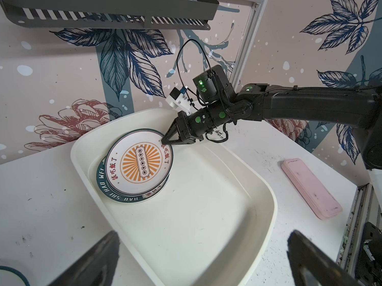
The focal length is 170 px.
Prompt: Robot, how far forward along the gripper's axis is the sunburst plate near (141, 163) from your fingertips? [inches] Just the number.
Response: 13.4

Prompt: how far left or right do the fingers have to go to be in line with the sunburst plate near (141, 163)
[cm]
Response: left by 16.3

